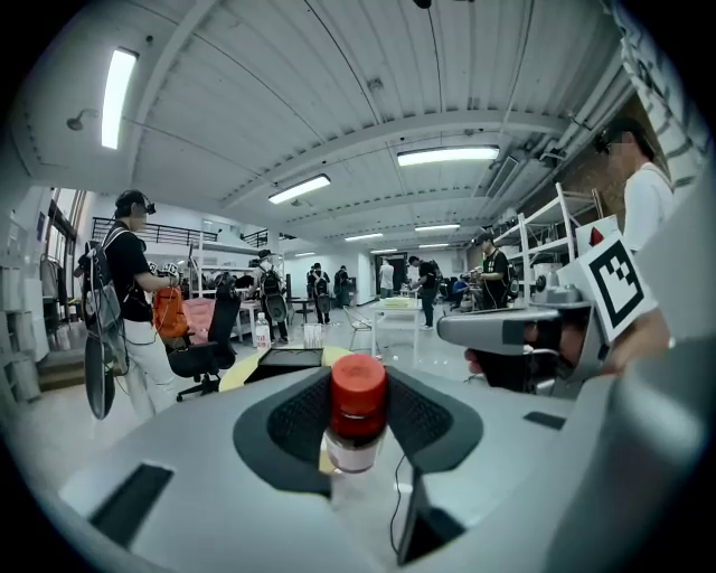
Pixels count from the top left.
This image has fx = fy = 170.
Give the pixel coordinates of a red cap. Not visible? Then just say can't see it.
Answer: (358, 414)
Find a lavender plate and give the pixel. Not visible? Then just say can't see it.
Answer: can't see it
